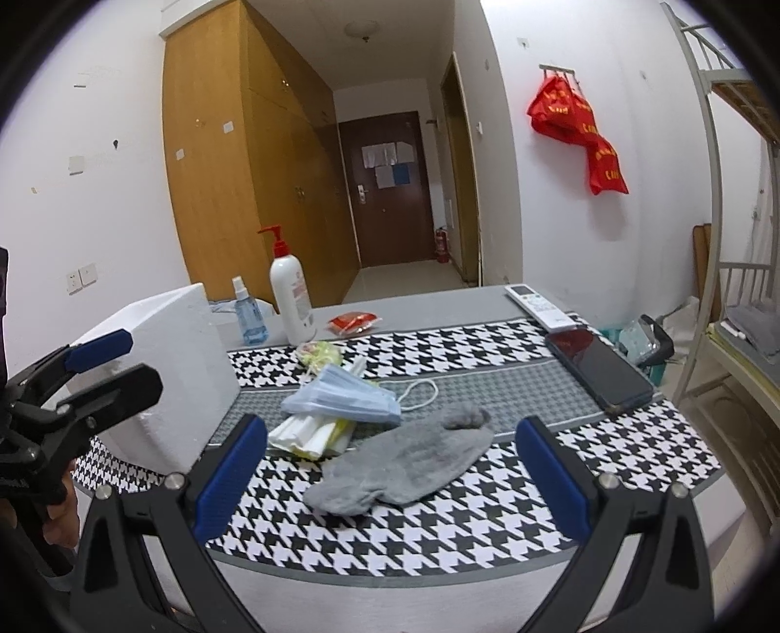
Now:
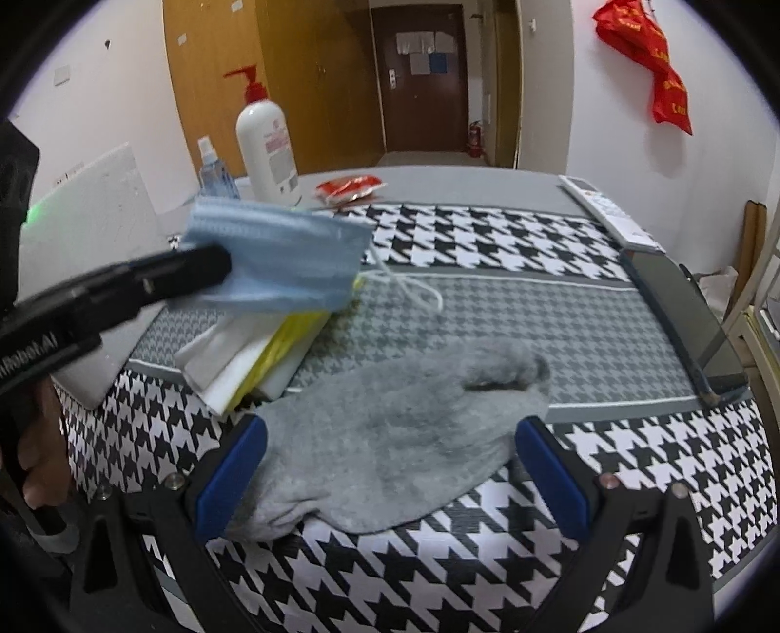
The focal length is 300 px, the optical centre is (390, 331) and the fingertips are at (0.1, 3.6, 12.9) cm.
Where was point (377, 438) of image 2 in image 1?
[405, 460]
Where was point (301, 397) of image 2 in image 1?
[359, 449]
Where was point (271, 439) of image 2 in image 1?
[347, 470]
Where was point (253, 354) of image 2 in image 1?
[327, 431]
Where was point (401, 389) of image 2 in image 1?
[414, 435]
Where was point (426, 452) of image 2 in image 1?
[431, 461]
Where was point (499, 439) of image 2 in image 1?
[468, 450]
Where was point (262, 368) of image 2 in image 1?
[334, 437]
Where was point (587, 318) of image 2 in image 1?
[518, 387]
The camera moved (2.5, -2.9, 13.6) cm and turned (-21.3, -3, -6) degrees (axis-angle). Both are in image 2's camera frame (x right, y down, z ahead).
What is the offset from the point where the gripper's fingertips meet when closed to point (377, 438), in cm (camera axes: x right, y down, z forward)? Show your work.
In image 1: (405, 460)
Lens distortion: too large to triangulate
Depth ≈ 12.6 cm
Right of the camera ≈ -0.6 cm
Down from the camera ≈ 4.8 cm
From the fingertips = (right, down, depth) − fingertips = (-0.6, 4.8, 12.6) − (0.1, 3.6, 12.9) = (-0.7, 1.2, -0.3) cm
Between the fingers? yes
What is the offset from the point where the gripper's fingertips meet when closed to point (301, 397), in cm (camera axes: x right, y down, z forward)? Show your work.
In image 1: (359, 449)
Lens distortion: small
With the camera's turn undone = (359, 449) rotated by (21.3, 3, 6) degrees = (371, 329)
Parallax in x = 371 − 301 = 70 px
Pixels from centre = 371 − 390 = -19 px
Depth = (focal length × move right − pixels from centre × move ahead) / parallax = (300 × 2.5 − (-19) × 13.6) / 70 = (750 − (-258.4)) / 70 = 1008.4 / 70 = 14.4 cm
Right of the camera ≈ -4.5 cm
Down from the camera ≈ 3.4 cm
From the fingertips = (right, down, depth) − fingertips = (-4.5, 3.4, 14.4) − (0.1, 3.6, 12.9) = (-4.6, -0.2, 1.5) cm
Between the fingers? no
